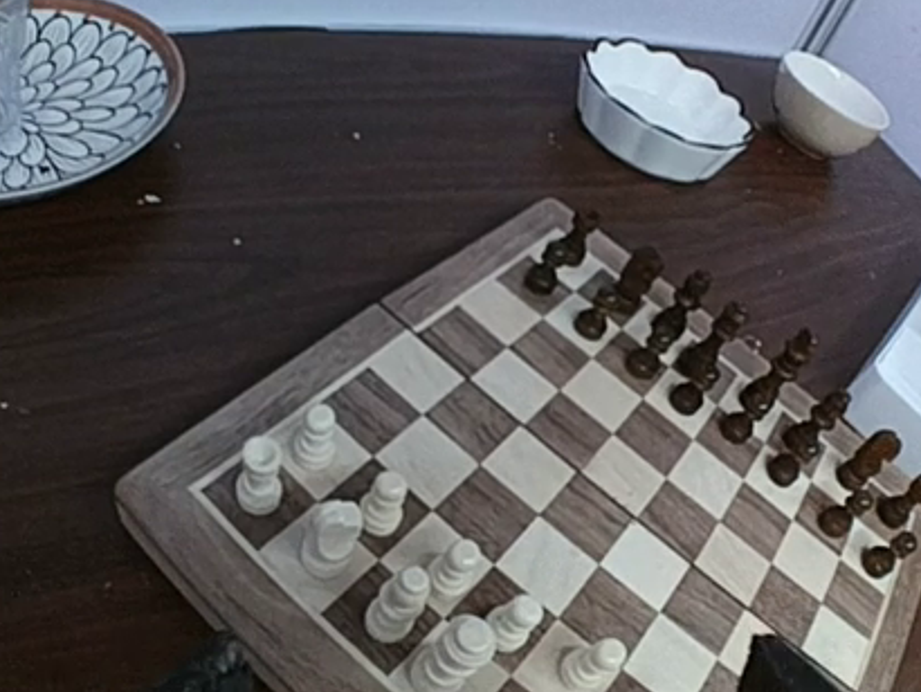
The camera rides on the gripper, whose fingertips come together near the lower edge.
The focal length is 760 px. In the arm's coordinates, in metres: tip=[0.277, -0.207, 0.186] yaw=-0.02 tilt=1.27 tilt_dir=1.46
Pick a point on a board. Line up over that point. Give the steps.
Board: pixel (652, 535)
Going straight down, the gripper lands: below the image
Offset right in the image ≈ 0.110 m
Offset up in the image ≈ 0.115 m
Image right, in the arm's axes = (cos(yaw), sin(yaw)) = (cos(-0.02), sin(-0.02)) = (1.000, -0.020)
Image up, in the arm's axes = (-sin(yaw), cos(yaw)) = (0.020, 1.000)
Move = offset right * image right + offset up * image up = 0.110 * (1.000, -0.020) + 0.115 * (0.020, 1.000) = (0.112, 0.113) m
New position = tip + move = (0.277, -0.207) + (0.112, 0.113) = (0.389, -0.094) m
Distance to move = sqrt(0.112^2 + 0.113^2) = 0.159 m
Lined up before moving (within 0.02 m)? 0.159 >= 0.02, so no
